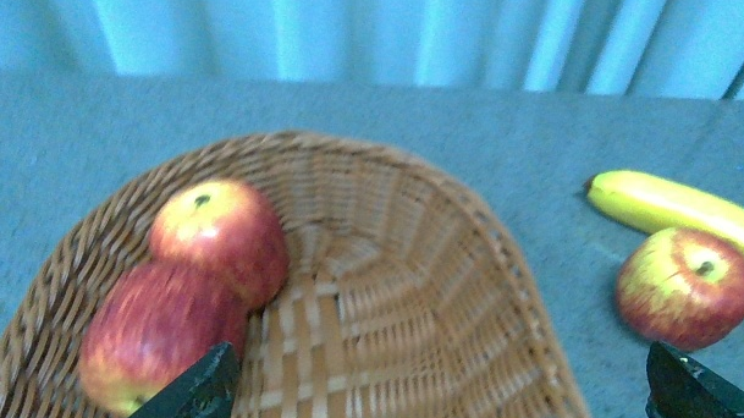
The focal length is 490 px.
The forward distance from the fingertips along the tool axis to the loose apple is 13.7cm.
The TCP must translate sideways to align with the loose apple, by 15.0cm to the right.
